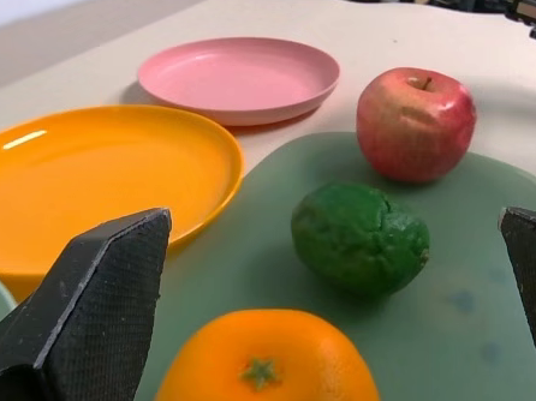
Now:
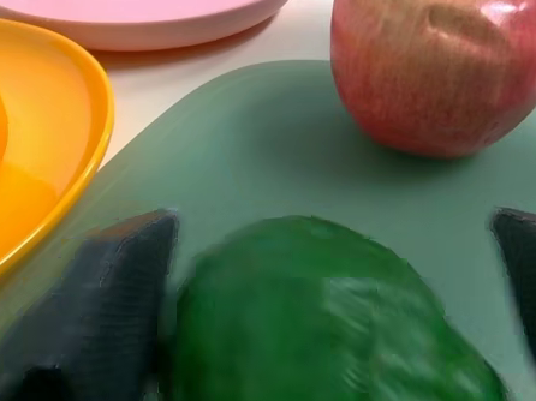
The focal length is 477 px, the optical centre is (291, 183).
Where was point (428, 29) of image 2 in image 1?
[401, 117]
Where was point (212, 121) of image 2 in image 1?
[290, 164]
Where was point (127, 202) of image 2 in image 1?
[252, 202]
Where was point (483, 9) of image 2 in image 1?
[427, 108]
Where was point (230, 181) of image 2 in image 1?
[303, 193]
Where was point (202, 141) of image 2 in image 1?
[286, 174]
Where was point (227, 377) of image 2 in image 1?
[323, 227]
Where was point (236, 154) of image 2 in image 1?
[305, 180]
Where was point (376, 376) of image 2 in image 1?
[369, 222]
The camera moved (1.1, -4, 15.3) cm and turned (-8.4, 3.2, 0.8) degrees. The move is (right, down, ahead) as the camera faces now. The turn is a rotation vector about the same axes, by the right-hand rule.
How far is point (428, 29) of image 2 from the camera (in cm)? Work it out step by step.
Same point in image 1: (401, 117)
Lens distortion: small
Without the rotation = (401, 117) rotated by (8.4, -3.2, -0.8) degrees = (375, 43)
Disparity in x = 375 - 428 = -53 px
Pixels from centre = 375 - 291 = 84 px
Depth = (focal length * move right - pixels from centre * move ahead) / disparity = (477 * 1.1 - 84 * 15.3) / (-53) = (524.7 - 1285.2) / (-53) = -760.5 / (-53) = 14.3 cm
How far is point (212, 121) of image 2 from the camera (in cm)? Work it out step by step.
Same point in image 1: (290, 164)
Lens distortion: small
Without the rotation = (290, 164) rotated by (8.4, -3.2, -0.8) degrees = (262, 93)
Disparity in x = 262 - 212 = 50 px
Pixels from centre = 262 - 291 = -29 px
Depth = (focal length * move right - pixels from centre * move ahead) / disparity = (477 * 1.1 - (-29) * 15.3) / 50 = (524.7 - (-443.7)) / 50 = 968.4 / 50 = 19.4 cm
